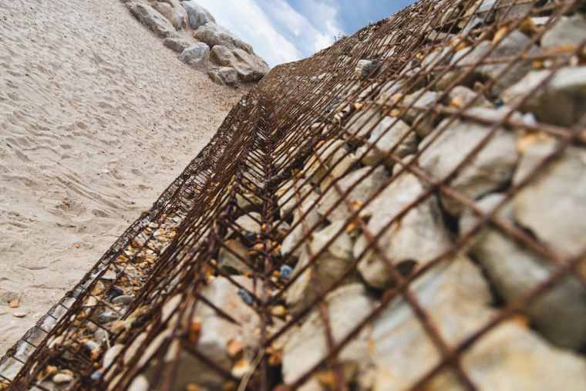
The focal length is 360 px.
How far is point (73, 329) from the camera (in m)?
1.046
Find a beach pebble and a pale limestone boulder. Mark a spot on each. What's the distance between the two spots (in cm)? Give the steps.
Beach pebble: pixel (354, 195), depth ≈ 84.5 cm
Pale limestone boulder: pixel (401, 233), depth ≈ 61.5 cm
Offset in the image plane ≈ 7.7 cm
Depth offset = 84.5 − 61.5 = 23.0 cm
Straight-line distance = √(offset in the image plane² + depth offset²) = √(7.7² + 23.0²) = 24.3 cm
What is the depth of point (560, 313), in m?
0.423
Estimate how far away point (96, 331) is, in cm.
103.1
